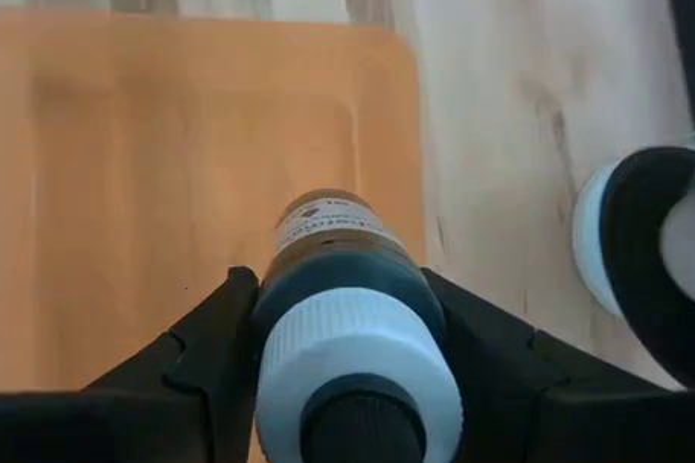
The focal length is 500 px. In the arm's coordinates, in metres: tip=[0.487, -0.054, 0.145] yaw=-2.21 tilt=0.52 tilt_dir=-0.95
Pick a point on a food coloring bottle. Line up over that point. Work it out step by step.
Food coloring bottle: pixel (334, 253)
Where the gripper would land: (334, 285)
Gap right in the image ≈ -0.008 m
Gap up in the image ≈ 0.005 m
Image right, in the arm's axes = (cos(yaw), sin(yaw)) = (cos(-2.21), sin(-2.21)) = (-0.597, -0.803)
Image up, in the arm's axes = (-sin(yaw), cos(yaw)) = (0.803, -0.597)
Move = gap right * image right + gap up * image up = -0.008 * (-0.597, -0.803) + 0.005 * (0.803, -0.597) = (0.009, 0.003) m
New position = tip + move = (0.487, -0.054) + (0.009, 0.003) = (0.496, -0.051) m
Length of the move = sqrt(0.009^2 + 0.003^2) = 0.009 m
Lined up before moving (within 0.02 m)? 0.009 < 0.02, so yes
